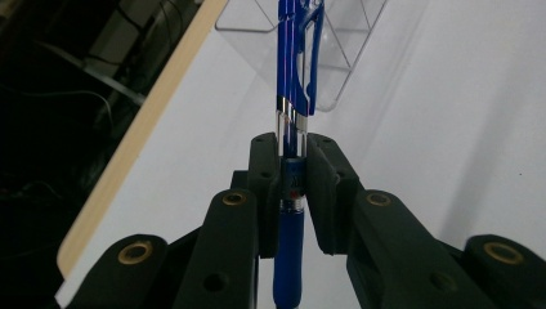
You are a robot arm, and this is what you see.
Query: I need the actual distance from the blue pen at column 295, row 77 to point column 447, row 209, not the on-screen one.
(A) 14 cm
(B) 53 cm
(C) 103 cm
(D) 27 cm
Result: A
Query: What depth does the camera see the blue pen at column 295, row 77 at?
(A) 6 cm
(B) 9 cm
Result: B
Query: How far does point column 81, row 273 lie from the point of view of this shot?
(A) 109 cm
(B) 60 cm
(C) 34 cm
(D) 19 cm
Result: C
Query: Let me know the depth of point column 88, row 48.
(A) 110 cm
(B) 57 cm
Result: A
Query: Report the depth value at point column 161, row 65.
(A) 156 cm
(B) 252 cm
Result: A
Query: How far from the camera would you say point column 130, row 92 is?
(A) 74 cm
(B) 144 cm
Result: B
